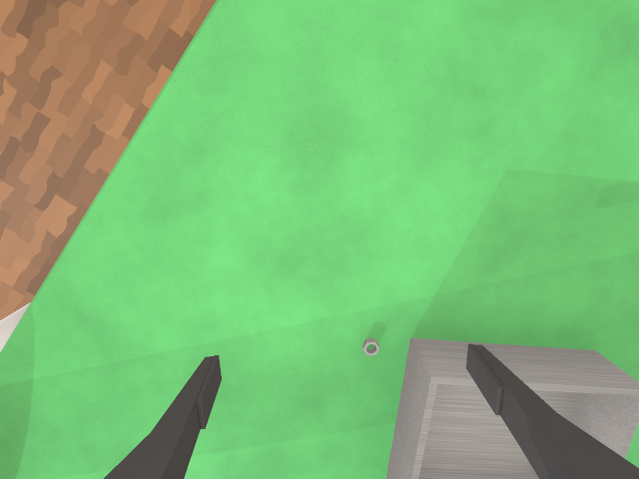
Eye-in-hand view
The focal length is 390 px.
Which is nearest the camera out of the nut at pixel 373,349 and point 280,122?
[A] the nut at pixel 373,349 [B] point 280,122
[B] point 280,122

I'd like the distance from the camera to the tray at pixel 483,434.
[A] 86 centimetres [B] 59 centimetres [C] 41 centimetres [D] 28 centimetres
[D] 28 centimetres

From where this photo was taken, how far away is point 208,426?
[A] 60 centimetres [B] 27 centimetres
[B] 27 centimetres

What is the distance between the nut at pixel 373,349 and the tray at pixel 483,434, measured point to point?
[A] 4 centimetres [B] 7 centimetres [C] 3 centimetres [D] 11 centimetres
[D] 11 centimetres

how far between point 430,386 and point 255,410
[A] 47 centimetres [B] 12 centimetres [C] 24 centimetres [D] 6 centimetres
[B] 12 centimetres

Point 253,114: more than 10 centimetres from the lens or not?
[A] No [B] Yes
[B] Yes

